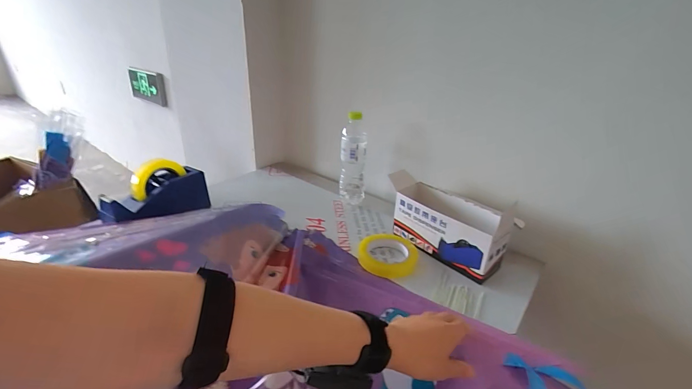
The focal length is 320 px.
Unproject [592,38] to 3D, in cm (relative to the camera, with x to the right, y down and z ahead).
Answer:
(50.1, -31.8, 64.8)

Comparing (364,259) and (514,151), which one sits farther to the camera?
(514,151)

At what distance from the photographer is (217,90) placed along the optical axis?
142.8 centimetres

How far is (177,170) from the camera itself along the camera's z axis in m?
0.69

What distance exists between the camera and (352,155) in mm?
739

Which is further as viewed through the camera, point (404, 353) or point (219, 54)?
point (219, 54)

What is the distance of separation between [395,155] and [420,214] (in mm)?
259

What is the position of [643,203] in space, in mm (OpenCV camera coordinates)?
(853, 26, 913)

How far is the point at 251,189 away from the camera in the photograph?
86.2 cm

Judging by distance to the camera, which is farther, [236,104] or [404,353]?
[236,104]

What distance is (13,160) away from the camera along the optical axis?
45.22 inches

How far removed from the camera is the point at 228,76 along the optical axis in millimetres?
1311

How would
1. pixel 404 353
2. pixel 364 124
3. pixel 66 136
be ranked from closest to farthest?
1. pixel 404 353
2. pixel 364 124
3. pixel 66 136

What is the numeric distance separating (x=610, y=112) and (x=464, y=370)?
2.559ft

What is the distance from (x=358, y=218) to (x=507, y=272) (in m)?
0.33

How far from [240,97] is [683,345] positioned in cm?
151.0

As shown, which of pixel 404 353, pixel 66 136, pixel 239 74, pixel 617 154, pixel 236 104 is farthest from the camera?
pixel 236 104

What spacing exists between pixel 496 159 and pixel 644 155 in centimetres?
37.1

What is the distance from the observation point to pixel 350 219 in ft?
2.46

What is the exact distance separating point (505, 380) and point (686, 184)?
89.1 centimetres

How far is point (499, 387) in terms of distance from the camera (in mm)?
394

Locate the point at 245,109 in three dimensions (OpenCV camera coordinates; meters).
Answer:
(-0.447, -0.381, 1.423)

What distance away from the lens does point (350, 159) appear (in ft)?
2.45
